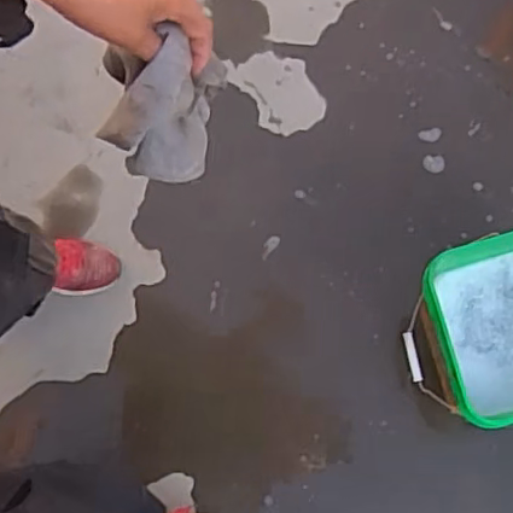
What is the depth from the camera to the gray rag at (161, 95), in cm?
60.1
